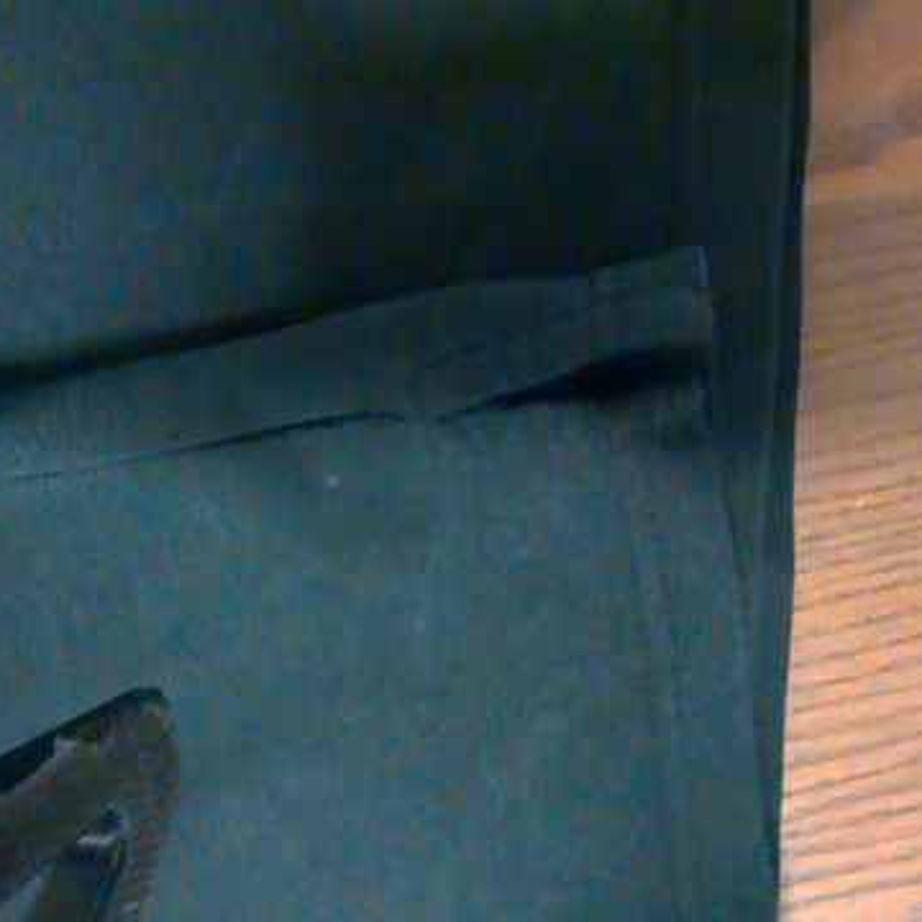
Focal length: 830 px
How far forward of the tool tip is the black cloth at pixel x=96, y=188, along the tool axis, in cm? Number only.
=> 7.1
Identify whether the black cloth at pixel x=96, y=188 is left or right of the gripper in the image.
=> left
